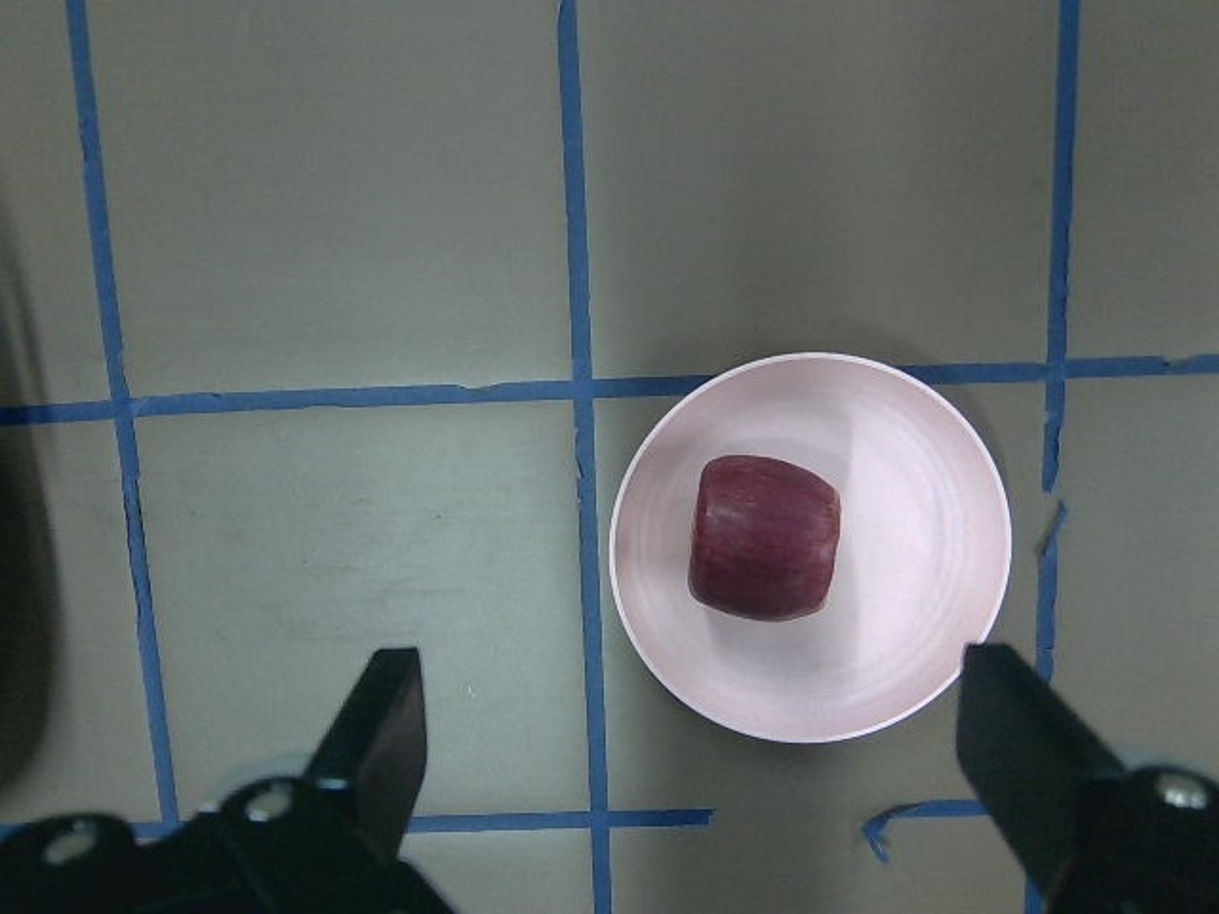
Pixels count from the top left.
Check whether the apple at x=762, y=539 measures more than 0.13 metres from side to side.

no

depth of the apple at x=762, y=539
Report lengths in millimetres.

Depth: 384 millimetres.

